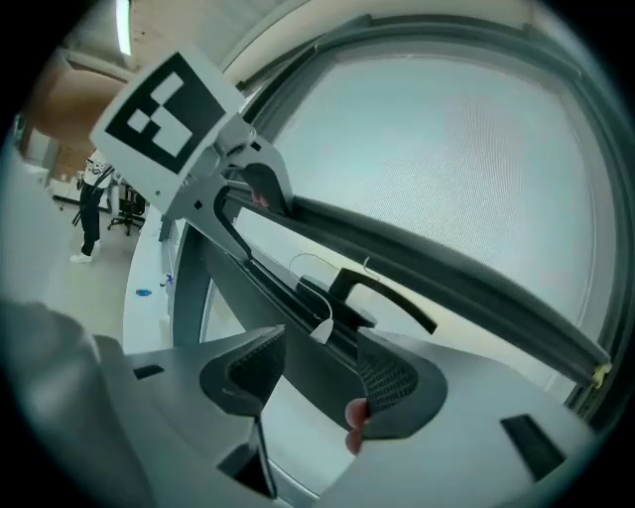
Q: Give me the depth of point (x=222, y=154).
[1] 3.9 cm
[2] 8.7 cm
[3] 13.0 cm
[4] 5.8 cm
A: [2]
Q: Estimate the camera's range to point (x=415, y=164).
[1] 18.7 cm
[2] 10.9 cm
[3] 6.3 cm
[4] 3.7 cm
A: [1]
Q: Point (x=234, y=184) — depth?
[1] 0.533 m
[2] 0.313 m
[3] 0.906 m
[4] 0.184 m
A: [2]
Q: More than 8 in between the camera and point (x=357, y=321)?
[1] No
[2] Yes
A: [1]
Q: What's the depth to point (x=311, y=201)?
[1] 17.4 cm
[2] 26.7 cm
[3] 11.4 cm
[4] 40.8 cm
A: [1]
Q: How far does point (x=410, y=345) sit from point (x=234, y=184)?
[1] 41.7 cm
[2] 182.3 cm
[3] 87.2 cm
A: [1]
